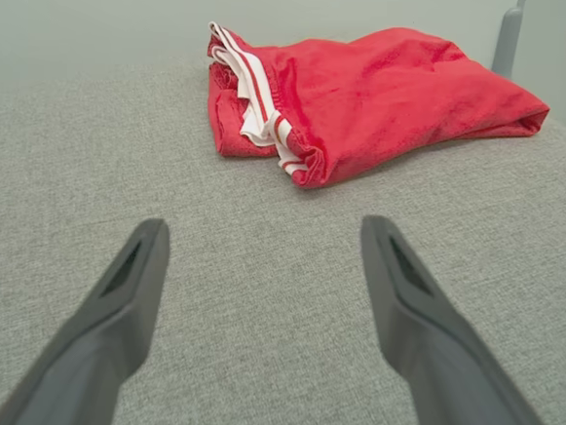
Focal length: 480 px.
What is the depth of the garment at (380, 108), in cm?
32.9
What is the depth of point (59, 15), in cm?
70.9
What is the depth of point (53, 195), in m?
0.28
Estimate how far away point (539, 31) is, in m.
2.07
